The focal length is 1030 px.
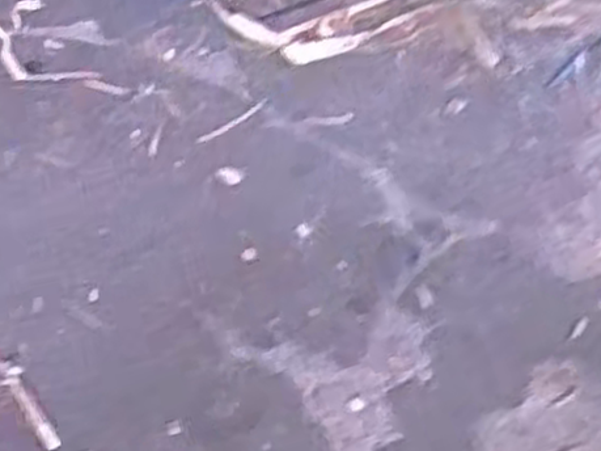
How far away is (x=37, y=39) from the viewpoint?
934 millimetres

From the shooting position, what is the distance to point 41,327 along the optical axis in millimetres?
712

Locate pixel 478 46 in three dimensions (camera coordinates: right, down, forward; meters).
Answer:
(0.176, -0.183, 1.089)

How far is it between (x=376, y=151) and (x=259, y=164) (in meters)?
0.11

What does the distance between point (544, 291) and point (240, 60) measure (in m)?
0.34

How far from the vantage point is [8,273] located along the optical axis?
0.73 m

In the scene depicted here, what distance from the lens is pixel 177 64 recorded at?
3.157ft

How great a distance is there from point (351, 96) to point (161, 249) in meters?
0.28

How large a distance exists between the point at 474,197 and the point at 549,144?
0.372 ft

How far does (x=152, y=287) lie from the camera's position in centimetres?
76.9

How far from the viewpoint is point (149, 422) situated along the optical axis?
2.248 feet

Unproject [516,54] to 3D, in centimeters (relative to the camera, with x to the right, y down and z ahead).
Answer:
(21.4, -17.5, 109.5)

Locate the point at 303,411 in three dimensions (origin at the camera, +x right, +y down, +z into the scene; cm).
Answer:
(-0.1, 12.5, 72.5)

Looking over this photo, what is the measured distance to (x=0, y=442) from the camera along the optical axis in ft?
2.10

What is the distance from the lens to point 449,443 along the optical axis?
29.17 inches

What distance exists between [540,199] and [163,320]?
36.2 cm

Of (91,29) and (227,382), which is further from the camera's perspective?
(91,29)

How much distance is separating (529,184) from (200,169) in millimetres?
286

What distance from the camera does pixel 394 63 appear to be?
3.407 feet
